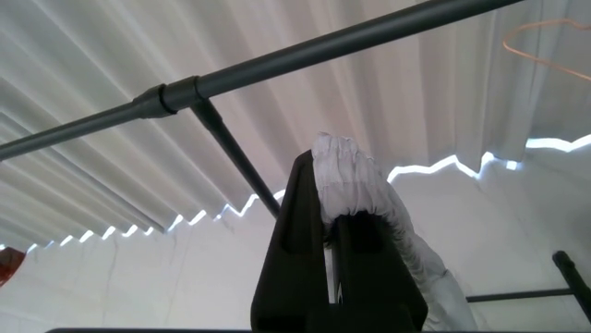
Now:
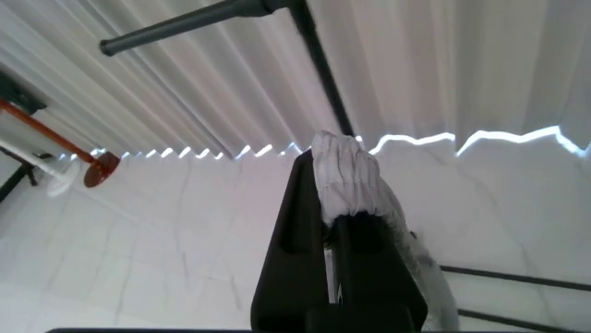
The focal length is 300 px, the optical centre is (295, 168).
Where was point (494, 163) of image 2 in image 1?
[414, 195]
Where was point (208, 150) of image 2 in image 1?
[135, 226]
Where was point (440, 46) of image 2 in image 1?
[346, 102]
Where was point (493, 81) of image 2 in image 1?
[397, 126]
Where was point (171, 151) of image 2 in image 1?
[91, 233]
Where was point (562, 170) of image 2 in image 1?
[467, 193]
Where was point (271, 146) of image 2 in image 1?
[204, 212]
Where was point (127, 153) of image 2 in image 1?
[35, 245]
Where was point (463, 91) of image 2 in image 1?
[374, 136]
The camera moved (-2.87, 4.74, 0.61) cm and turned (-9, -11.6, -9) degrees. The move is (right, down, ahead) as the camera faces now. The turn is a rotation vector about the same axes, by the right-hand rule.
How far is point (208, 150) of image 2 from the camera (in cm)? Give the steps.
Match in image 1: (135, 226)
Lens distortion: small
Corrected for the turn = (135, 226) rotated by (9, 11.6, 9) degrees = (205, 157)
Parallax in y = 157 - 150 = 7 px, too small to triangulate
Estimated depth ~ 206.9 cm
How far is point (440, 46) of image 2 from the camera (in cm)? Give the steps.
Match in image 1: (346, 102)
Lens distortion: small
Corrected for the turn = (346, 102) rotated by (9, 11.6, 9) degrees = (431, 60)
Parallax in y = 60 - 46 = 14 px
Pixels from centre = 60 - 168 = -108 px
Depth = (focal length * move down - pixels from centre * move ahead) / parallax = (300 * 4.74 - (-108) * 0.61) / 14 = (1422 - (-65.88)) / 14 = 1487.88 / 14 = 106.3 cm
